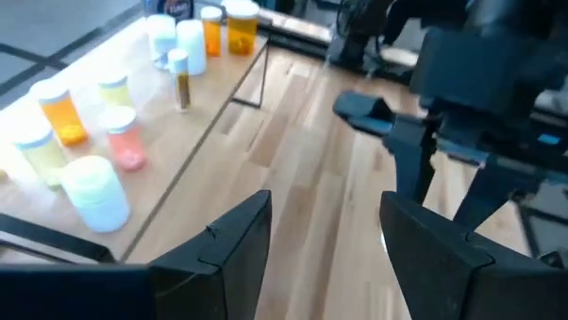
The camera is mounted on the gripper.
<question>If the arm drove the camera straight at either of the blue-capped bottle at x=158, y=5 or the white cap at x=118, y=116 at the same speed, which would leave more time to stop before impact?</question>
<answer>the blue-capped bottle</answer>
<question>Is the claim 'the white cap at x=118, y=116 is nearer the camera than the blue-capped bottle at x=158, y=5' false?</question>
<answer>no</answer>
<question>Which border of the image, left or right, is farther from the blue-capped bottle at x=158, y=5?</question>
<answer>right</answer>
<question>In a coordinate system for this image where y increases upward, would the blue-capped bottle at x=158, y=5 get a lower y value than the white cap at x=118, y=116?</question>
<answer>no</answer>
